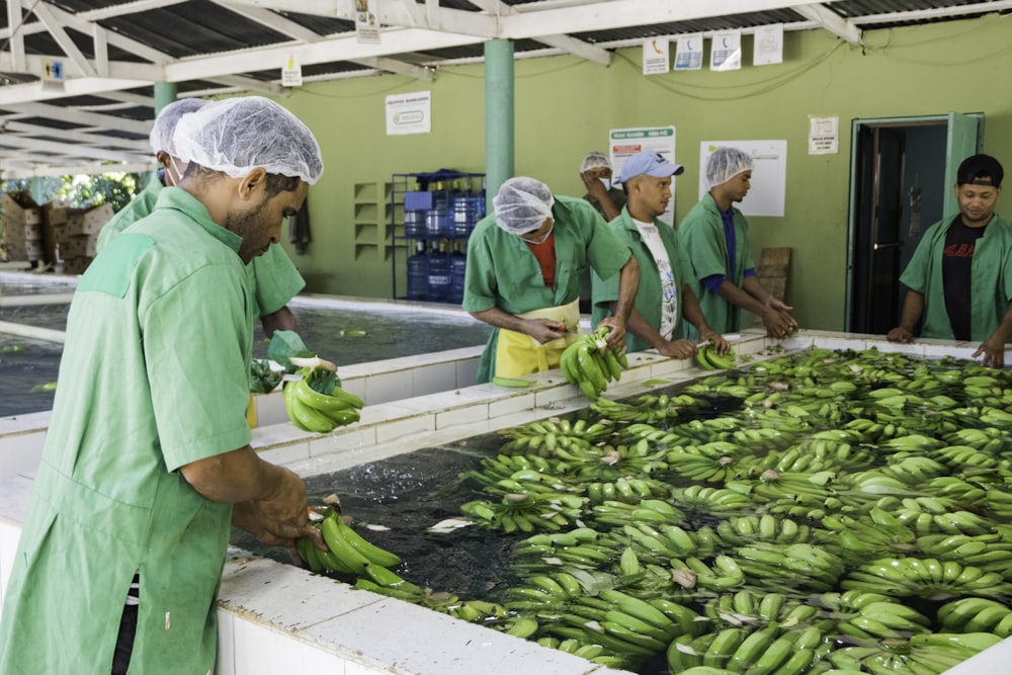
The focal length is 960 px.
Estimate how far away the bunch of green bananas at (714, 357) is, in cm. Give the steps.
Endpoints: (695, 357), (735, 357)
Actual size ≈ 22.9 cm
Apparent size = 735 - 695 = 40 px
Depth = focal length · actual size / apparent size = 960 · 22.9 / 40 = 549.6 cm
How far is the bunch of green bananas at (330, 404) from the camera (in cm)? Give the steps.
Endpoints: (284, 401), (363, 401)
Actual size ≈ 24.8 cm
Apparent size = 363 - 284 = 79 px
Depth = focal length · actual size / apparent size = 960 · 24.8 / 79 = 301.4 cm
